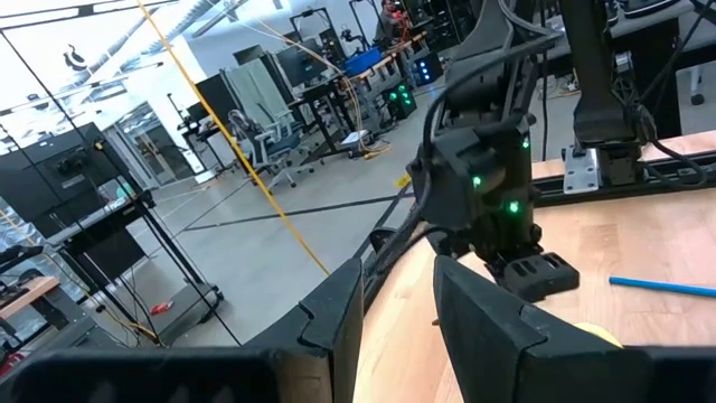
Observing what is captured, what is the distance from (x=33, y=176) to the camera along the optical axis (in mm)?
2055

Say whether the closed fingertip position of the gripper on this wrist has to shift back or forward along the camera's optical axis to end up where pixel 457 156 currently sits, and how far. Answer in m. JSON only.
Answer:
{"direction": "forward", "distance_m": 0.182}

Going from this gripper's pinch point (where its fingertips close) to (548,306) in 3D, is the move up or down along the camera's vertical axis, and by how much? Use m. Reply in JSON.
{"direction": "down", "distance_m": 0.109}

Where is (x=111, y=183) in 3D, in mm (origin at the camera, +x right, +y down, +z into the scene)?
(-1591, -140, 2286)

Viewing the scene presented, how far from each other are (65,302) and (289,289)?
1313 millimetres

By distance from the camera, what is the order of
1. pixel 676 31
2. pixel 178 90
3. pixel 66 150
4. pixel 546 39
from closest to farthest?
pixel 546 39 < pixel 676 31 < pixel 66 150 < pixel 178 90

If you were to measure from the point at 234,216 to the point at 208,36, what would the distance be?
2863 millimetres

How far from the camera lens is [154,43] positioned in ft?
17.47

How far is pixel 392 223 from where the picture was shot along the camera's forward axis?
2.69 m

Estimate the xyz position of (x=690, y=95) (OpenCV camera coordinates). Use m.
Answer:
(2.173, -0.719, 2.359)

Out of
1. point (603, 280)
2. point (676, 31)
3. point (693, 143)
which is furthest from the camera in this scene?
point (676, 31)

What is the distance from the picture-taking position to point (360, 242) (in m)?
2.65

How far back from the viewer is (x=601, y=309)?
42.1 cm

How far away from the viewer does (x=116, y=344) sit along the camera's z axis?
7.659ft

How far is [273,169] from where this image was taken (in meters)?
4.99

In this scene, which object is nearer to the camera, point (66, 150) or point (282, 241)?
point (66, 150)

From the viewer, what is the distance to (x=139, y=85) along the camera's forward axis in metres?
5.33

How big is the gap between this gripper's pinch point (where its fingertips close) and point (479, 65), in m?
0.28

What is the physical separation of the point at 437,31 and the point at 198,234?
4.48 m

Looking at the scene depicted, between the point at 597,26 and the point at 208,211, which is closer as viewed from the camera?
the point at 597,26

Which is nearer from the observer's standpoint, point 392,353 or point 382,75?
point 392,353

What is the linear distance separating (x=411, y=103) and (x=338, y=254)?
3246 millimetres

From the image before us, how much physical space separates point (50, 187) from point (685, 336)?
2770mm

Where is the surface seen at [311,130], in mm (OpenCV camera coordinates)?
(-724, -1095, 5324)

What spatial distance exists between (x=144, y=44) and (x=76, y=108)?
1318mm

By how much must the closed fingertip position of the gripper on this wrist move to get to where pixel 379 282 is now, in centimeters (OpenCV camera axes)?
(2.3, 11.8, 53.0)

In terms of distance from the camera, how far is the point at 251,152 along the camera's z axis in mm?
4703
